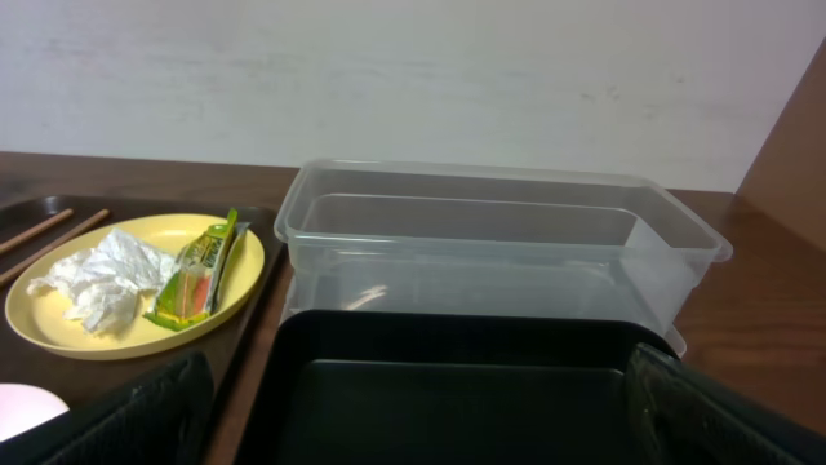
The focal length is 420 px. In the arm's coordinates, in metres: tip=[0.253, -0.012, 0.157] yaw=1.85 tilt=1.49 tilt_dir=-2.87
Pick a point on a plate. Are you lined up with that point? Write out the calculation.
Plate: pixel (32, 310)
Where the gripper would land if lowered vertically: below the picture
Gap right in the picture ≈ -0.278 m
Gap up in the picture ≈ 0.176 m
Picture right, in the arm's axes = (cos(yaw), sin(yaw)) = (cos(1.85), sin(1.85)) = (-0.276, 0.961)
Picture up, in the arm's axes = (-sin(yaw), cos(yaw)) = (-0.961, -0.276)
Move = gap right × picture right + gap up × picture up = -0.278 × (-0.276, 0.961) + 0.176 × (-0.961, -0.276) = (-0.092, -0.316) m
Goal = tip + move = (0.253, -0.012) + (-0.092, -0.316) = (0.161, -0.328) m
Length of the move = √((-0.092)² + (-0.316)²) = 0.329 m
Lined up (within 0.02 m)? 0.329 ≥ 0.02, so no
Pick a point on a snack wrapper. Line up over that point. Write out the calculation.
Snack wrapper: pixel (196, 277)
Where the gripper would land if lowered vertically: below the picture
Gap right in the picture ≈ -0.171 m
Gap up in the picture ≈ 0.216 m
Picture right, in the arm's axes = (cos(yaw), sin(yaw)) = (cos(1.85), sin(1.85)) = (-0.276, 0.961)
Picture up, in the arm's axes = (-sin(yaw), cos(yaw)) = (-0.961, -0.276)
Move = gap right × picture right + gap up × picture up = -0.171 × (-0.276, 0.961) + 0.216 × (-0.961, -0.276) = (-0.160, -0.224) m
Goal = tip + move = (0.253, -0.012) + (-0.160, -0.224) = (0.093, -0.236) m
Length of the move = √((-0.160)² + (-0.224)²) = 0.275 m
Lined up before moving (within 0.02 m)? 0.275 ≥ 0.02, so no
